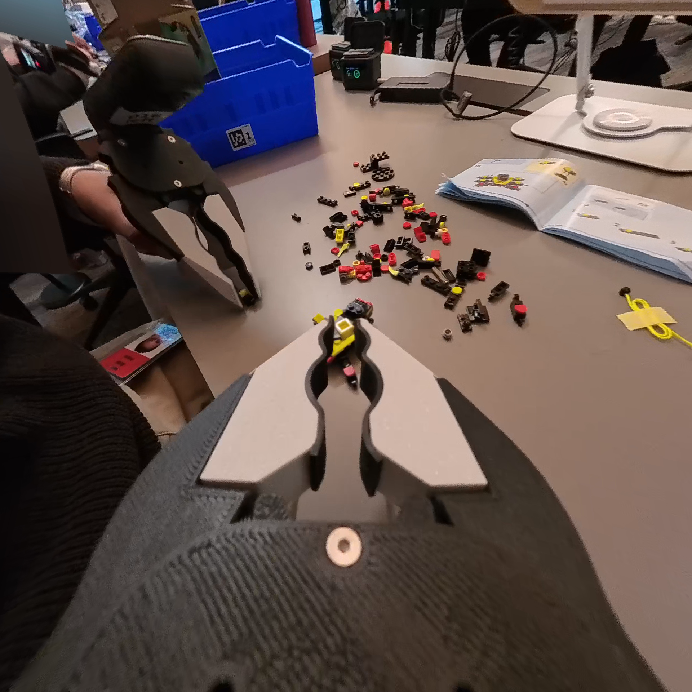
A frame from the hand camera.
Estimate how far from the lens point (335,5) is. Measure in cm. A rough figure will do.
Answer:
approximately 255 centimetres
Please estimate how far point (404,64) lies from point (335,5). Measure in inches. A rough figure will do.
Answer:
approximately 118 inches
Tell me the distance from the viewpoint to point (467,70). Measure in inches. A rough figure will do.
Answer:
approximately 24 inches
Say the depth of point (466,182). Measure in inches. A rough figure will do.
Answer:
approximately 14 inches
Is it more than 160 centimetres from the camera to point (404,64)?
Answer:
no
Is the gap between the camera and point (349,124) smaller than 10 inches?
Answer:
no
